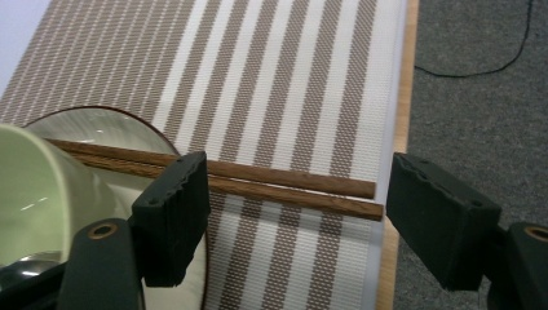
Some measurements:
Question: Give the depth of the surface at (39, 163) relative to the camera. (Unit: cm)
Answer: 14.3 centimeters

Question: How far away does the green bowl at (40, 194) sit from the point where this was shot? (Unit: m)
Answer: 0.163 meters

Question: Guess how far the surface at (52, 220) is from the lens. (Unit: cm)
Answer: 16.7 centimeters

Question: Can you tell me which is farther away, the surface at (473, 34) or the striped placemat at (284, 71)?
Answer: the surface at (473, 34)

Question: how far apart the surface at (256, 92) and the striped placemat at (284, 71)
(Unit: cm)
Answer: 2.3 centimeters

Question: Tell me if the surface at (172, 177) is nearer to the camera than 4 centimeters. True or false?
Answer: false

